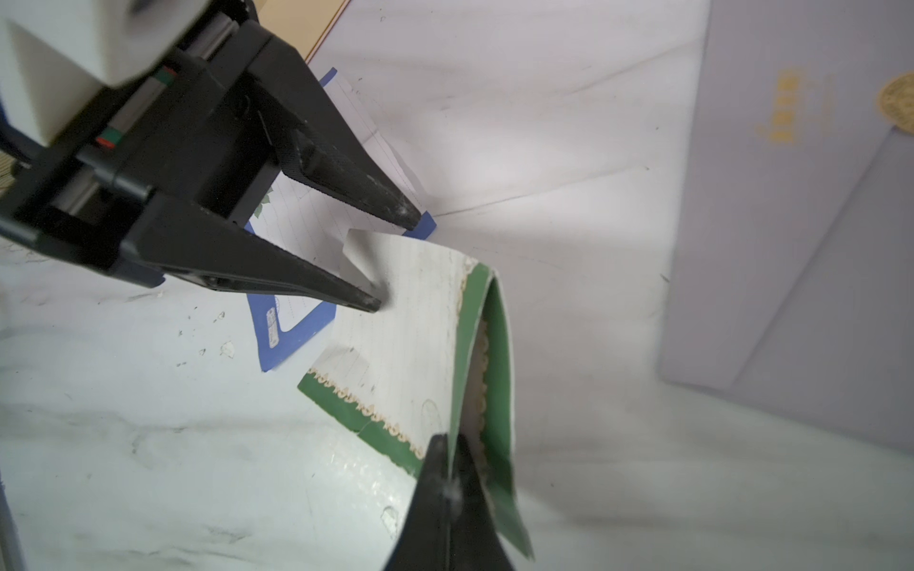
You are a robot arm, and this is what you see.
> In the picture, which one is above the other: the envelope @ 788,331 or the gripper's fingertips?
The envelope @ 788,331.
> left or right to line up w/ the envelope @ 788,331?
Right.
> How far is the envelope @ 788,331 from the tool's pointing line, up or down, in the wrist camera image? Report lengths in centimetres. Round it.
Up: 2 centimeters.
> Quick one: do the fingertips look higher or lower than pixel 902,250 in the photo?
Lower.
